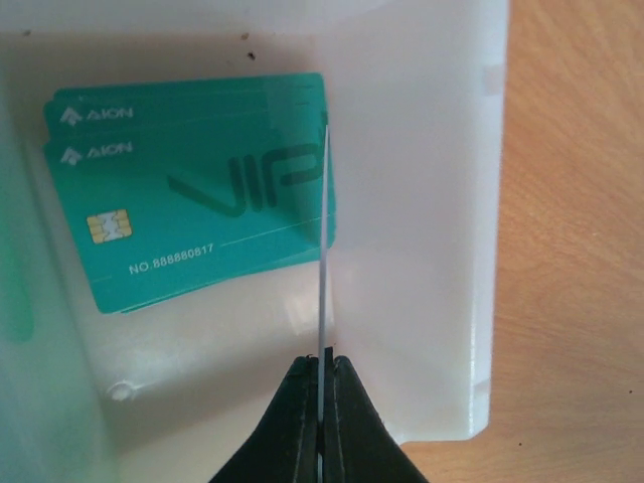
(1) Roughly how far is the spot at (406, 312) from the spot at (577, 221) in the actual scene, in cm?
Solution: 20.4
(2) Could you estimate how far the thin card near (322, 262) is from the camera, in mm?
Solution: 165
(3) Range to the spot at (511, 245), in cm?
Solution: 24.1
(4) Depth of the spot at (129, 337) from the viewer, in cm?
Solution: 14.1
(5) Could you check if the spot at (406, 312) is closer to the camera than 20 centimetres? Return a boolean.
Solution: True
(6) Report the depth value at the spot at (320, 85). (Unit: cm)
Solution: 14.4
